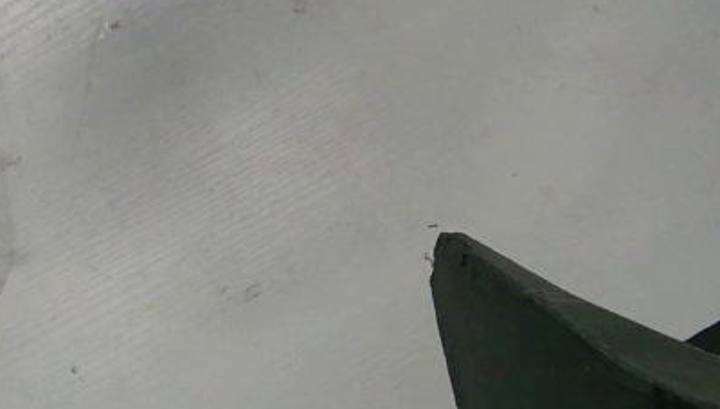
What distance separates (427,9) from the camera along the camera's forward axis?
0.339 meters

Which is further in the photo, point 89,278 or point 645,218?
point 645,218

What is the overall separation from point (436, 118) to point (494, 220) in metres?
0.057

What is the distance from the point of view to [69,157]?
12.23 inches

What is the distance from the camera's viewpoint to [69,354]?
33.3 centimetres

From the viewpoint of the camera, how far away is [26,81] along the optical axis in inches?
11.73

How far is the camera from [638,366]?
8.9 centimetres

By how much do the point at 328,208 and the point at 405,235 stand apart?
3.9 cm

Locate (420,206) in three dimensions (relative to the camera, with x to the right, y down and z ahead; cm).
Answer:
(2.6, 0.0, 36.2)

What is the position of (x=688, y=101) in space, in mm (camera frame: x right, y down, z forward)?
(149, -48, 386)

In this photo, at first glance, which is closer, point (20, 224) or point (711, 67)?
point (20, 224)

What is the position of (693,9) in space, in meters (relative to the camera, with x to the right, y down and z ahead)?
(0.148, -0.088, 0.374)

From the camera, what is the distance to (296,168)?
340 millimetres

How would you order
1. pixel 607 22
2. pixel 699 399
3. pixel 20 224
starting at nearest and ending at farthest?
1. pixel 699 399
2. pixel 20 224
3. pixel 607 22

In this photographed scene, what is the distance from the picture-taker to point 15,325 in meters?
0.323

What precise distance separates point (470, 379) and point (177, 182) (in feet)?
0.722

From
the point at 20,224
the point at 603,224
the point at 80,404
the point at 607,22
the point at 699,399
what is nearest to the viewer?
the point at 699,399

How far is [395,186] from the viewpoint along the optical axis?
14.01 inches

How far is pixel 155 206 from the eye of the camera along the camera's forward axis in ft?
1.073

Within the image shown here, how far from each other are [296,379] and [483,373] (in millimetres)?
253

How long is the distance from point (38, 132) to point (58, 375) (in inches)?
4.33

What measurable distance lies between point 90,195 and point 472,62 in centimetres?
17.5

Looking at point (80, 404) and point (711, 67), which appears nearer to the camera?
point (80, 404)
